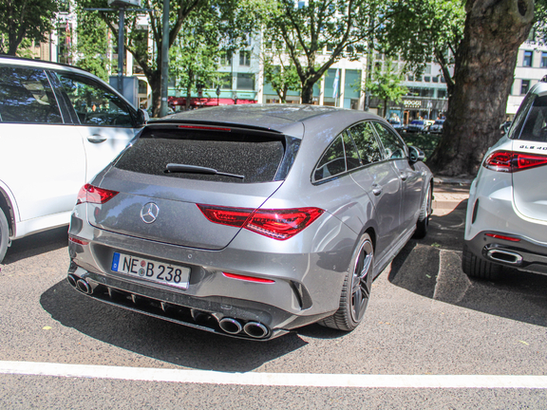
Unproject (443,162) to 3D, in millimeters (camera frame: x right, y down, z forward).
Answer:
(4057, -1012, 11926)

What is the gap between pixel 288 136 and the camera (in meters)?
3.05

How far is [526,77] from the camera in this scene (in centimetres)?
6586

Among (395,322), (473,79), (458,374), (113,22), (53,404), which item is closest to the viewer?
(53,404)

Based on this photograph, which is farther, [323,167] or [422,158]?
[422,158]

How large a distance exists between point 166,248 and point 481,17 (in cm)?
997

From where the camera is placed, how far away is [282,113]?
3.57 meters

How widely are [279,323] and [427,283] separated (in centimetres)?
245

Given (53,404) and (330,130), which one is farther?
(330,130)

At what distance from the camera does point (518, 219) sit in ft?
12.9

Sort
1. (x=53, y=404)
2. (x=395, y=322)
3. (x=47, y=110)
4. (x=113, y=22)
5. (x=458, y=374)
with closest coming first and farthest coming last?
(x=53, y=404)
(x=458, y=374)
(x=395, y=322)
(x=47, y=110)
(x=113, y=22)

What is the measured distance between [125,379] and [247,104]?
8.39ft

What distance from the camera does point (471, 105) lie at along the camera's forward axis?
11.2 m

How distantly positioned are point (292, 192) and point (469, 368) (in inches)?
62.5

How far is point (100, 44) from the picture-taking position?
4657 cm

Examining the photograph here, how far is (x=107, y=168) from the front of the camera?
10.9 ft

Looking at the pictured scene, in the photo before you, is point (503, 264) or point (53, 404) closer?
point (53, 404)

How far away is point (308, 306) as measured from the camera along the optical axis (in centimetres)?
286

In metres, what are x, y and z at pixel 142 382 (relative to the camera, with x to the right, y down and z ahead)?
(-0.73, 1.00, 2.75)

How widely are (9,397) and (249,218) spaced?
156cm

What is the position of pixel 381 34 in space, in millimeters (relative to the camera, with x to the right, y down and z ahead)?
(5577, -8829, 25715)

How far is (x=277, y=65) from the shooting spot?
53244 mm

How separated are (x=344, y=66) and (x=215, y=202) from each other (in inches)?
2497
